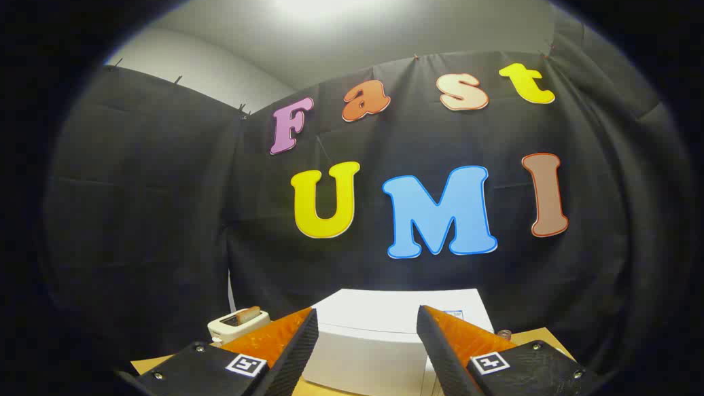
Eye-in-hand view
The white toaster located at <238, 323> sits 479 millimetres from the camera.
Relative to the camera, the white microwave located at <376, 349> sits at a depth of 276 millimetres.
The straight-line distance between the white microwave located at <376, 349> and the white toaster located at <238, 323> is 443 millimetres.
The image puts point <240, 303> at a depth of 916 millimetres.
